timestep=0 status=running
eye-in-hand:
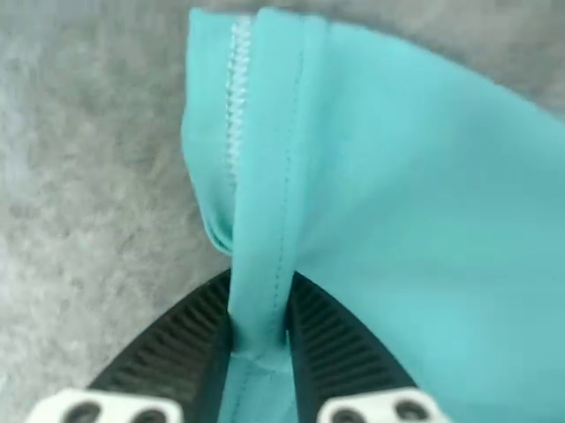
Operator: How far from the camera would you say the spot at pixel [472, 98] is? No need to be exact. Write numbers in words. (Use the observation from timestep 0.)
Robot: Twelve centimetres.
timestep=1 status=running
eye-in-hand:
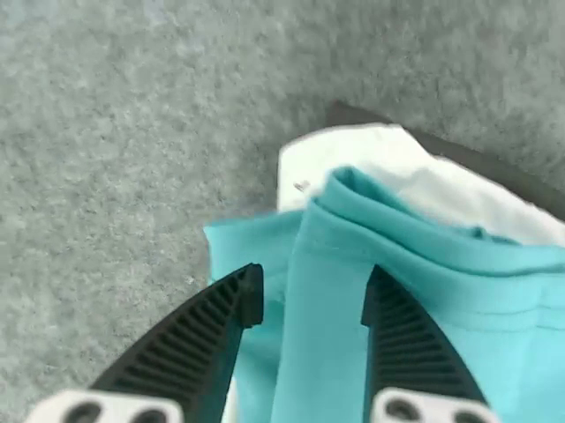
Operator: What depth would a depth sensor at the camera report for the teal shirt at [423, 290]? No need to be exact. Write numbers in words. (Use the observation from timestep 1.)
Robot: Thirteen centimetres.
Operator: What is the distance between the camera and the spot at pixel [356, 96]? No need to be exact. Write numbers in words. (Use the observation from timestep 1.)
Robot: Eighteen centimetres.
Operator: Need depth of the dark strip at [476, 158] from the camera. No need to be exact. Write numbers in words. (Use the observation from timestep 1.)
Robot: Eighteen centimetres.
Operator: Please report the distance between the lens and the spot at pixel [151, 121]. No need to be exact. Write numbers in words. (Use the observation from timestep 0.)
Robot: Thirteen centimetres.
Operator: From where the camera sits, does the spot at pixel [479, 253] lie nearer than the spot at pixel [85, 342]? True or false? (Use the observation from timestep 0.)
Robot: True.
